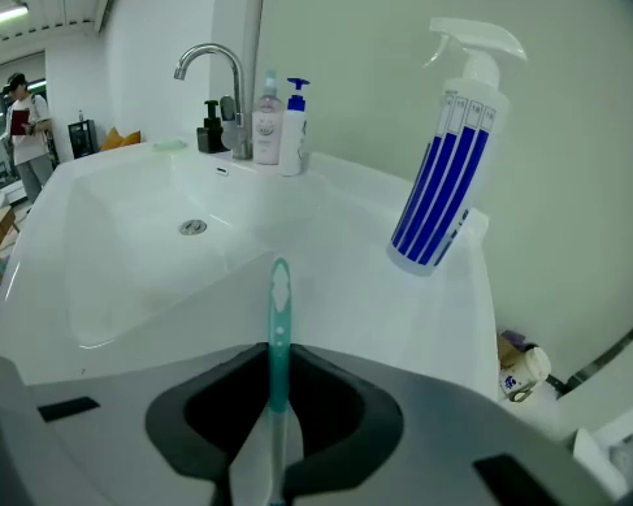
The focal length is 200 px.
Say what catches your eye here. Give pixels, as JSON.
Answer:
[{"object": "toothbrush", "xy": [276, 355]}]

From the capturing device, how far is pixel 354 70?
0.413 meters

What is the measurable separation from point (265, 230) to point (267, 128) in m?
0.211

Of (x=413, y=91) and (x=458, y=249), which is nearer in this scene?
(x=458, y=249)

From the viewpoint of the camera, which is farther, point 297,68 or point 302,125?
point 297,68

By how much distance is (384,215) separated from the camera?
1.038 feet

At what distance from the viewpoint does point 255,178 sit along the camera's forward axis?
1.200ft

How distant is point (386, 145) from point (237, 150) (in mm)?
383

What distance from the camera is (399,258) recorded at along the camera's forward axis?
204 millimetres

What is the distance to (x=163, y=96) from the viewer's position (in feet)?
1.966

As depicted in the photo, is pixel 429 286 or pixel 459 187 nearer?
pixel 459 187

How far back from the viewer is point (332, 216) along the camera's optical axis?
285 mm

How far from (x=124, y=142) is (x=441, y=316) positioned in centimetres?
175.9

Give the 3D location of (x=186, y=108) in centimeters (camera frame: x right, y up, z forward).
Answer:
(-48.8, 57.3, 55.1)

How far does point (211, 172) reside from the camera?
1.387 ft

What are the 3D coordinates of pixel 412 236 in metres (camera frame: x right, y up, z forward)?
(0.095, 0.016, 0.187)

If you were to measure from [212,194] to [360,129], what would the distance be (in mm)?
437

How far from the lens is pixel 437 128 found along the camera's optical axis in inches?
5.61
